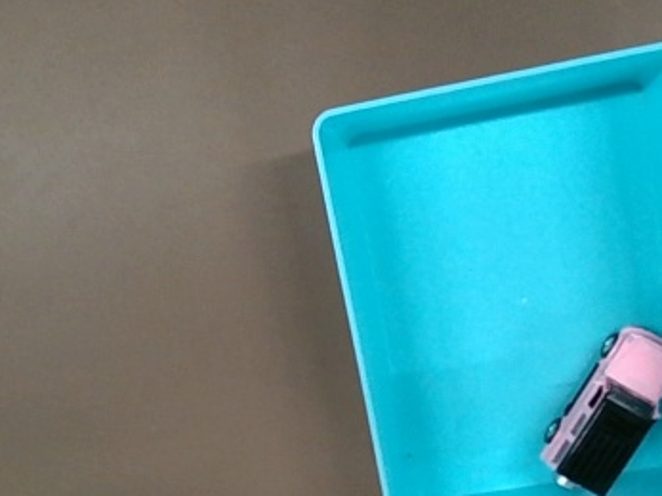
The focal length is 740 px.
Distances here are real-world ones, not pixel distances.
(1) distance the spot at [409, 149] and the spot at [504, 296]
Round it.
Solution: 14 cm
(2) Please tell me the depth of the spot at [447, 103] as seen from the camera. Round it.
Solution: 51 cm
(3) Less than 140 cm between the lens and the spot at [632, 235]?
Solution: yes
